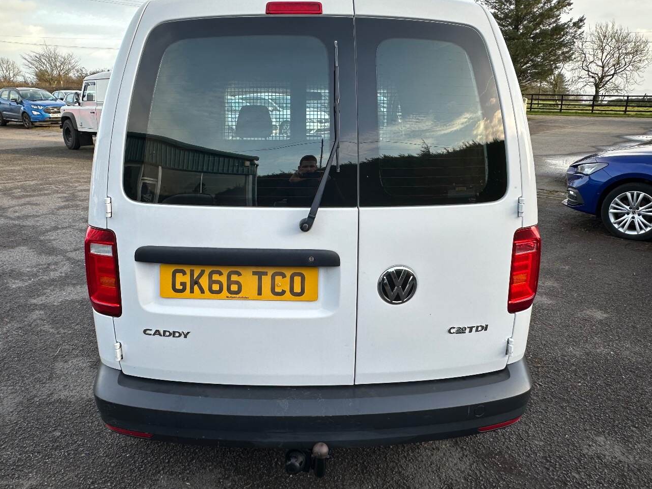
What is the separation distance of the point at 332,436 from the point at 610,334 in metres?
2.77

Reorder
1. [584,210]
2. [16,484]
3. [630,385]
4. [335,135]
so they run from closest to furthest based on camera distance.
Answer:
[335,135], [16,484], [630,385], [584,210]

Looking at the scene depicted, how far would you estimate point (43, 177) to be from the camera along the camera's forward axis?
1072 cm

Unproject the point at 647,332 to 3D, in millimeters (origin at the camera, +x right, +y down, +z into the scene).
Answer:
(2394, 651, 3775)

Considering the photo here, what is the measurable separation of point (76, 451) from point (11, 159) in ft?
44.8

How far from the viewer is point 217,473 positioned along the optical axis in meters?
2.31

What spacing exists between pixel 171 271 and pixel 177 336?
0.25m

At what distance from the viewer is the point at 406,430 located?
1.93 metres

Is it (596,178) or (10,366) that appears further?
(596,178)

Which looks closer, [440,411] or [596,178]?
[440,411]

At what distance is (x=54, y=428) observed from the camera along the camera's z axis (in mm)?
2631

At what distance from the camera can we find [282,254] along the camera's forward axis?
1828mm

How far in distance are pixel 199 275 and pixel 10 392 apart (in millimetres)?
1888

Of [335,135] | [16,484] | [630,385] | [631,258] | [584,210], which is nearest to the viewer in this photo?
[335,135]

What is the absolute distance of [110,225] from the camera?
6.20ft

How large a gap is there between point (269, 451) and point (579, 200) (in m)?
5.61

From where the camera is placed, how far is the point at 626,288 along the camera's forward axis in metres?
4.62

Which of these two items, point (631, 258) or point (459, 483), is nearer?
point (459, 483)

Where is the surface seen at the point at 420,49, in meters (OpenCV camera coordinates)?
(0.35, -0.73, 1.88)

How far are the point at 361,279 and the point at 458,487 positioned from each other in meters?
1.10

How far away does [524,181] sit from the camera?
1.95 metres

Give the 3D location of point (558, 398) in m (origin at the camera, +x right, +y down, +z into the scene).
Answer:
(1.35, 0.89, 2.94)

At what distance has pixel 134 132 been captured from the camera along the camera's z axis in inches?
74.8
